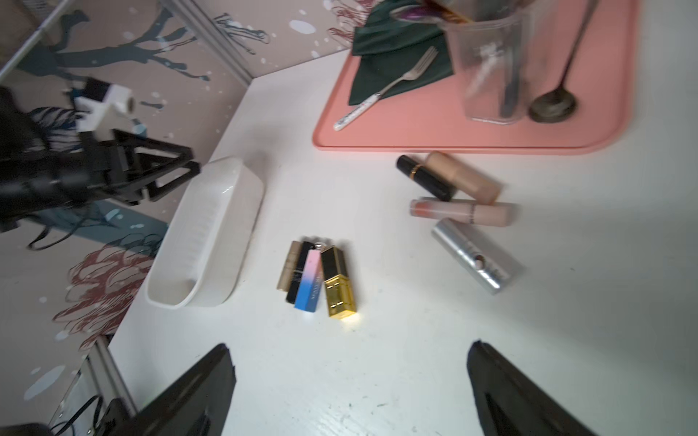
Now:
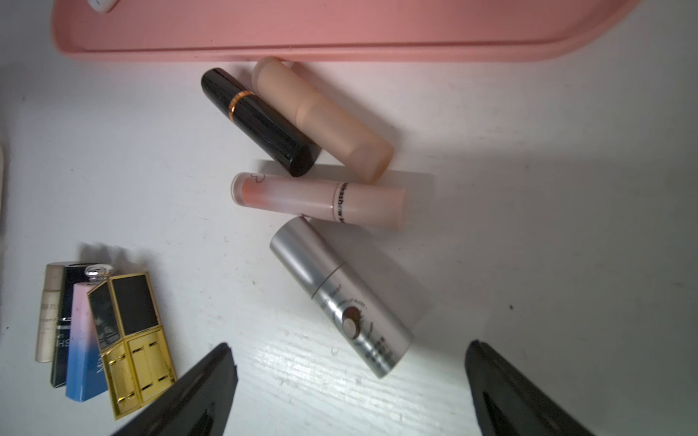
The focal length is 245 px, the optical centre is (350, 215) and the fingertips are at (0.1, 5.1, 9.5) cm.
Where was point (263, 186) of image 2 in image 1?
[428, 204]
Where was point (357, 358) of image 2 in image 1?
[476, 286]
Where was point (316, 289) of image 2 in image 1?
[456, 250]
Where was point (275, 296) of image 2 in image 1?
[424, 263]
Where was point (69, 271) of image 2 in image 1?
[305, 244]
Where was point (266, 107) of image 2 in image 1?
[431, 171]
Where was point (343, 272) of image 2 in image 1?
[471, 242]
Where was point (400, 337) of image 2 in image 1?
[506, 273]
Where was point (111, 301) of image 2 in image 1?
[333, 257]
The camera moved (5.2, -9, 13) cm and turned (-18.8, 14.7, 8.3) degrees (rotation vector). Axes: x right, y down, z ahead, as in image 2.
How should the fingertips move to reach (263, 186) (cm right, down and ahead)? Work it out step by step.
Same point in image 1: (428, 204)
Lens distortion: small
Without the rotation = (428, 204) rotated by (18.8, -14.7, -8.3) degrees = (357, 114)
Shift in x = 357 - 263 = 94 px
Pixels from centre = 357 - 350 = 7 px
Depth = (focal length × move right - pixels from centre × move ahead) / shift = (245 × 5.2 - 7 × 13) / 94 = (1274 - 91) / 94 = 1183 / 94 = 12.6 cm
Right of the camera = (x - centre x) × depth / focal length = (263 - 350) × 12.6 / 245 = -4.5 cm
Down from the camera = (y - centre y) × depth / focal length = (186 - 215) × 12.6 / 245 = -1.5 cm
Offset = (right, down, depth) - fingertips = (-4.5, -1.5, 12.6) - (0.1, 5.1, 9.5) = (-4.6, -6.6, 3.1) cm
Between the fingers? no
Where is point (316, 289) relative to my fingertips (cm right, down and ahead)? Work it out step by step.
Same point in image 1: (456, 250)
Lens distortion: small
Without the rotation = (456, 250) rotated by (18.8, -14.7, -8.3) degrees = (386, 159)
Shift in y = 159 - 289 = -130 px
Pixels from centre = 159 - 215 = -56 px
Depth = (focal length × move down - pixels from centre × move ahead) / shift = (245 × (-9) - (-56) × 13) / (-130) = (-2205 - (-728)) / (-130) = -1477 / (-130) = 11.4 cm
Right of the camera ≈ -1.6 cm
Down from the camera ≈ 3.2 cm
Offset = (right, down, depth) - fingertips = (-1.6, 3.2, 11.4) - (0.1, 5.1, 9.5) = (-1.7, -1.9, 1.9) cm
Between the fingers? no
